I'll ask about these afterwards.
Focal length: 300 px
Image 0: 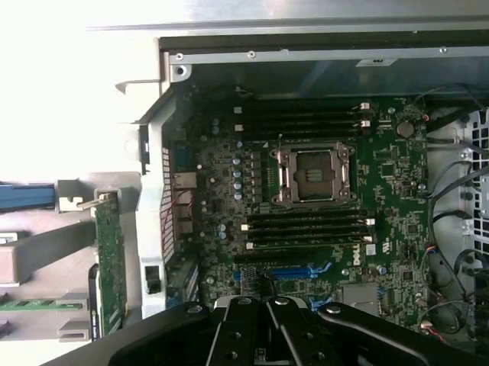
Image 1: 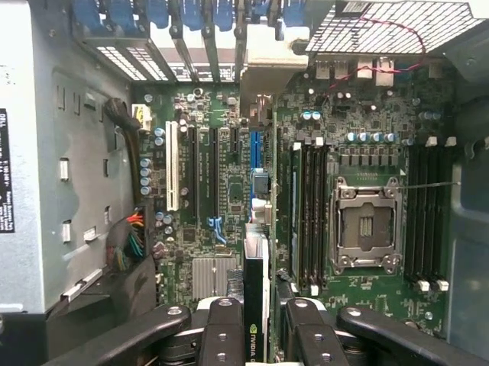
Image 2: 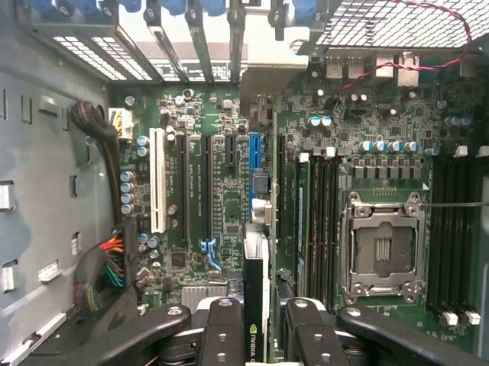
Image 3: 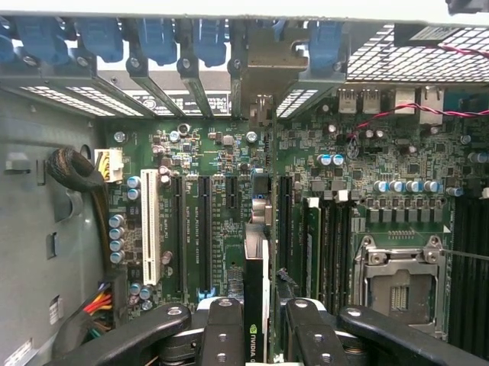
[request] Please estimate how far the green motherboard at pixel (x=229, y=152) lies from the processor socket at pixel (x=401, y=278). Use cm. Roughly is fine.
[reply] 17
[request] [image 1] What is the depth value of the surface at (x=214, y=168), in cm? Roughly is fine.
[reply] 30
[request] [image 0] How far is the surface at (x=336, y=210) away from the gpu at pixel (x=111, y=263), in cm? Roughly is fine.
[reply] 26
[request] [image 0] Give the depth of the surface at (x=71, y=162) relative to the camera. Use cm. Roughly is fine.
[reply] 37
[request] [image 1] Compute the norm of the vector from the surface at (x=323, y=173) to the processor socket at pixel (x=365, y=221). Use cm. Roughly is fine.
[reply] 7
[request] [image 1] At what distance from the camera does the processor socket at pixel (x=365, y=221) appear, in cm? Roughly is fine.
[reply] 31
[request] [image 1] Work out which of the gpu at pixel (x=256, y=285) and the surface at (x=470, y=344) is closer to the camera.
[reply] gpu at pixel (x=256, y=285)
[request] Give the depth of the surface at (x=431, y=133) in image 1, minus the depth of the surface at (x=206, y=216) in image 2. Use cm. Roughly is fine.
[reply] 5
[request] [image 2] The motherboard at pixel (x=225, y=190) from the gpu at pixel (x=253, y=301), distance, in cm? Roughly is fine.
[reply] 15
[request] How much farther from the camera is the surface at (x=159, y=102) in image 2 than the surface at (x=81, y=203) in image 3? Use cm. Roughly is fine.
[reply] 5
